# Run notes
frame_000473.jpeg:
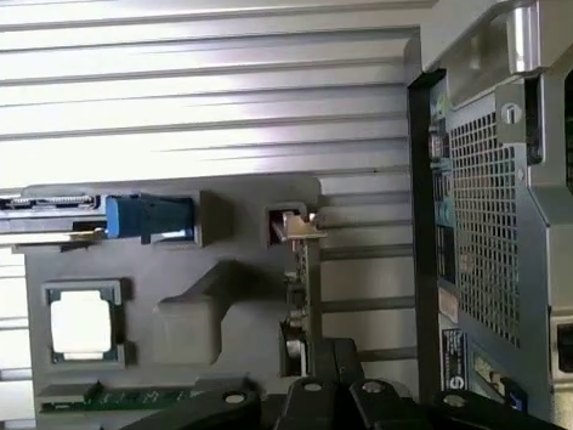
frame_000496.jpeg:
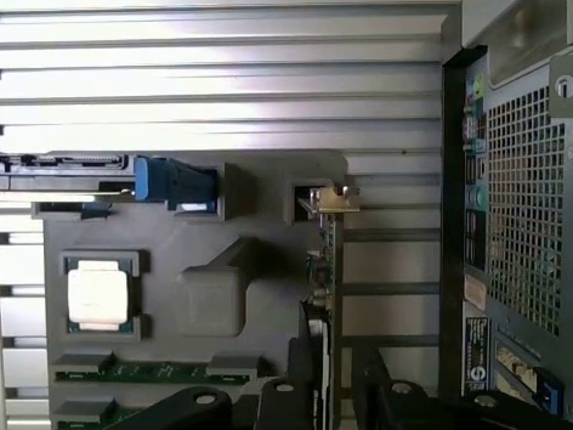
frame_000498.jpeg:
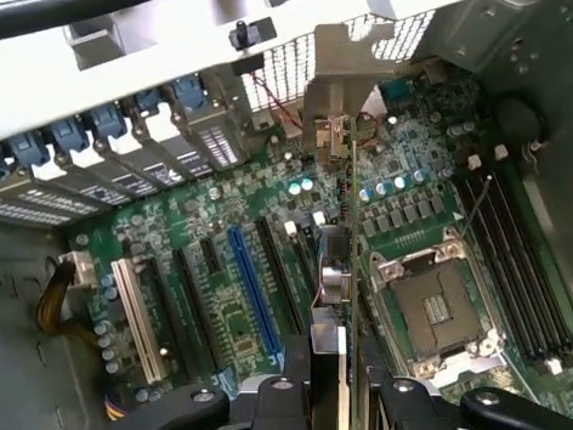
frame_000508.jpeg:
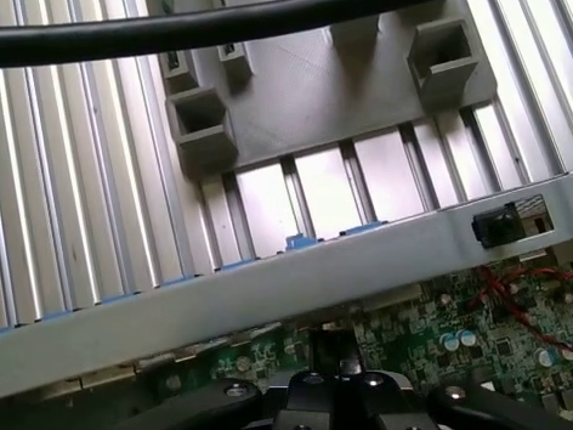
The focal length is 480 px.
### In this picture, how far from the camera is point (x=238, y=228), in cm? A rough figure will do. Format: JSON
{"result_cm": 31}

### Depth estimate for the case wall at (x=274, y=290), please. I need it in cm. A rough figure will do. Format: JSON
{"result_cm": 12}

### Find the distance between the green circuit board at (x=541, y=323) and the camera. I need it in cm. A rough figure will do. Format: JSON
{"result_cm": 26}

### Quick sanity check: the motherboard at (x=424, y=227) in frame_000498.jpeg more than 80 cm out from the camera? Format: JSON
{"result": false}

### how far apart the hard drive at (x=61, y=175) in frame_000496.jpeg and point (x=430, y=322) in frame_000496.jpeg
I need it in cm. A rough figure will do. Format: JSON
{"result_cm": 27}

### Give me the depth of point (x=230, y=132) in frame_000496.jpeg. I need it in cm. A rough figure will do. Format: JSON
{"result_cm": 35}

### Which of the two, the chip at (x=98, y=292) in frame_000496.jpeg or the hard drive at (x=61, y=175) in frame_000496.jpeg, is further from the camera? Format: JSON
{"result": "chip"}

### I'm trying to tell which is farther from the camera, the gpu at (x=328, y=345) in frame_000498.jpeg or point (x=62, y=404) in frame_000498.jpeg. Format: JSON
{"result": "point (x=62, y=404) in frame_000498.jpeg"}

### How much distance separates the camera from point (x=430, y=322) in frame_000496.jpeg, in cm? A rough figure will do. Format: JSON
{"result_cm": 35}

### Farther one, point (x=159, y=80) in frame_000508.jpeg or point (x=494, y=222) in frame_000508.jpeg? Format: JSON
{"result": "point (x=159, y=80) in frame_000508.jpeg"}

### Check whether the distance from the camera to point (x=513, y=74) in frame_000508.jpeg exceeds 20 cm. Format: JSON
{"result": true}

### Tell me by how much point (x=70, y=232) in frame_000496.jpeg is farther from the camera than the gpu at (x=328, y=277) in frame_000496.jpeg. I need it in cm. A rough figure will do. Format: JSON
{"result_cm": 8}

